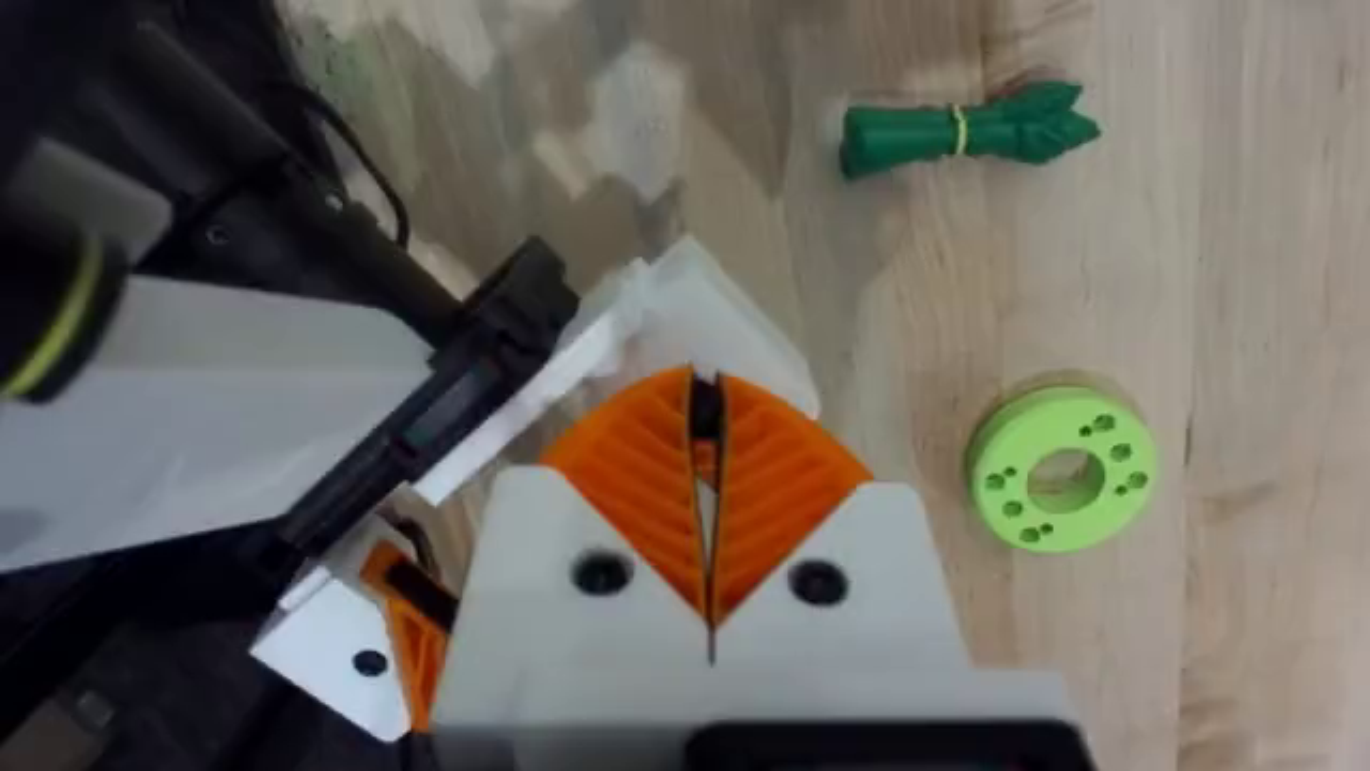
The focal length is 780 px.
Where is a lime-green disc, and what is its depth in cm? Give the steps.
Location: (1062, 448)
Edges: (979, 509), (1144, 427)
Apparent span = sqrt((1144 - 979)^2 + (509 - 427)^2) = 184 px
True span: about 8.6 cm
Depth = focal length * true span / apparent span = 780 * 8.6 / 184 = 36.5 cm
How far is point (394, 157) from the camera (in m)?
0.35
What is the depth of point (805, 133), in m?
0.34
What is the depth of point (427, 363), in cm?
18.0
